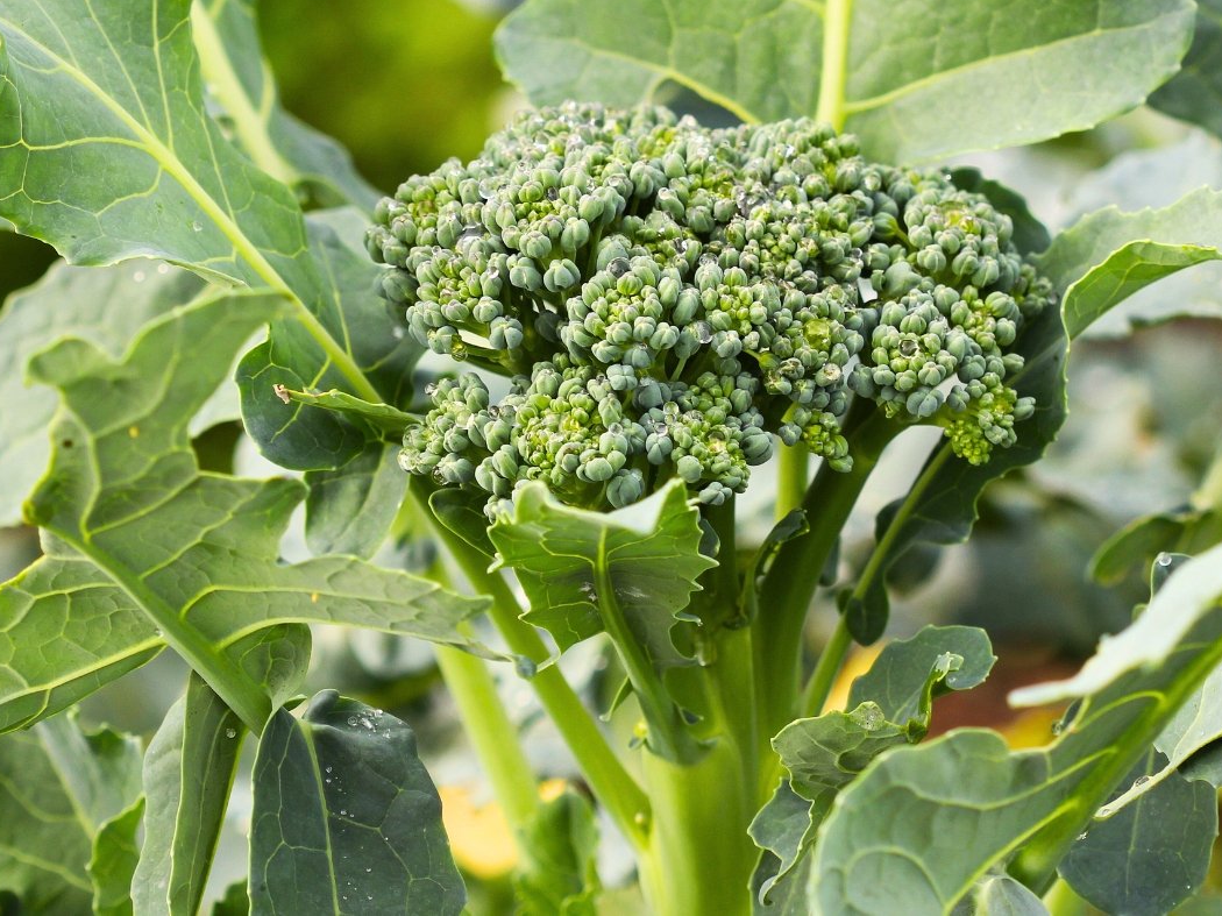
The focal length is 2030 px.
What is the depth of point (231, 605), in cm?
31.6
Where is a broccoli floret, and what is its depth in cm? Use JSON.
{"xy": [694, 302], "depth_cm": 31.4}
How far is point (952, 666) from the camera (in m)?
0.315
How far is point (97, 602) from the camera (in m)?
0.316
